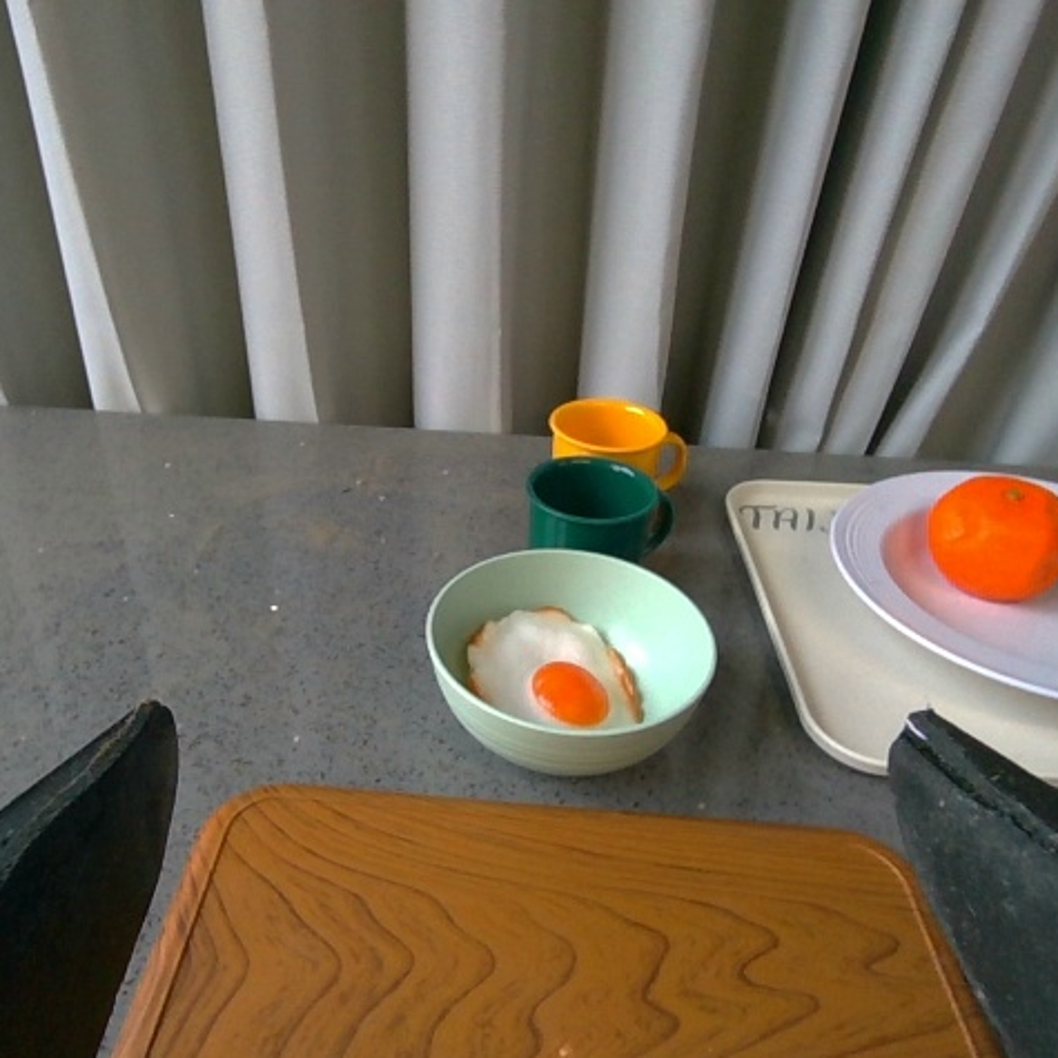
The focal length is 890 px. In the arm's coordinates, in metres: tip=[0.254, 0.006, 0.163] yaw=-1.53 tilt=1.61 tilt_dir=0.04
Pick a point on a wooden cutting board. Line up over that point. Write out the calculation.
Wooden cutting board: at (350, 925)
Going straight down, the gripper lands: below the picture
Error right in the picture ≈ -0.037 m
Error up in the picture ≈ 0.147 m
Picture right, in the arm's axes = (cos(yaw), sin(yaw)) = (cos(-1.53), sin(-1.53)) = (0.041, -0.999)
Picture up, in the arm's axes = (-sin(yaw), cos(yaw)) = (0.999, 0.041)
Move = error right × picture right + error up × picture up = -0.037 × (0.041, -0.999) + 0.147 × (0.999, 0.041) = (0.145, 0.043) m
Target = tip + move = (0.254, 0.006) + (0.145, 0.043) = (0.399, 0.049) m
Distance to move = √(0.145² + 0.043²) = 0.151 m
Lined up to begin with (within 0.02 m)? 0.151 ≥ 0.02, so no
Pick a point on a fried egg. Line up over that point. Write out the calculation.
Fried egg: at (544, 667)
Going straight down, the gripper lands: below the picture
Error right in the picture ≈ 0.046 m
Error up in the picture ≈ 0.276 m
Picture right, in the arm's axes = (cos(yaw), sin(yaw)) = (cos(-1.53), sin(-1.53)) = (0.041, -0.999)
Picture up, in the arm's axes = (-sin(yaw), cos(yaw)) = (0.999, 0.041)
Move = error right × picture right + error up × picture up = 0.046 × (0.041, -0.999) + 0.276 × (0.999, 0.041) = (0.278, -0.035) m
Target = tip + move = (0.254, 0.006) + (0.278, -0.035) = (0.532, -0.029) m
Distance to move = √(0.278² + (-0.035)²) = 0.280 m
Lined up to begin with (within 0.02 m)? 0.280 ≥ 0.02, so no
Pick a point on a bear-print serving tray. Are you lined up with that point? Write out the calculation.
Bear-print serving tray: at (856, 673)
Going straight down, the gripper lands: below the picture
Error right in the picture ≈ 0.218 m
Error up in the picture ≈ 0.305 m
Picture right, in the arm's axes = (cos(yaw), sin(yaw)) = (cos(-1.53), sin(-1.53)) = (0.041, -0.999)
Picture up, in the arm's axes = (-sin(yaw), cos(yaw)) = (0.999, 0.041)
Move = error right × picture right + error up × picture up = 0.218 × (0.041, -0.999) + 0.305 × (0.999, 0.041) = (0.314, -0.205) m
Target = tip + move = (0.254, 0.006) + (0.314, -0.205) = (0.568, -0.199) m
Distance to move = √(0.314² + (-0.205)²) = 0.375 m
Lined up (within 0.02 m)? 0.375 ≥ 0.02, so no
